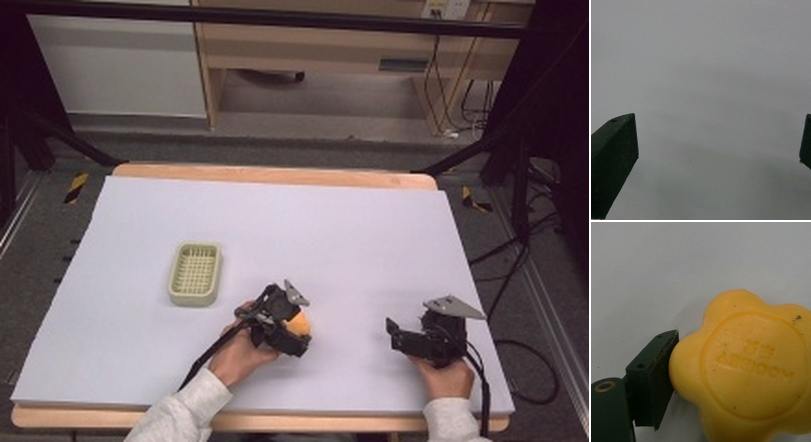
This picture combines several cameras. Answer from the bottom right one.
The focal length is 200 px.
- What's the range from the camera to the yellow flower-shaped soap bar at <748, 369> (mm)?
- 71mm
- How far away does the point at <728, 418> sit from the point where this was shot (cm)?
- 6.8cm
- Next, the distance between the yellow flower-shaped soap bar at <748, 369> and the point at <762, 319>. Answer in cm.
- 1.9cm
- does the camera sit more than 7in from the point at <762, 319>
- no
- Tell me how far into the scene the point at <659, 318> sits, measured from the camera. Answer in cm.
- 11.6cm
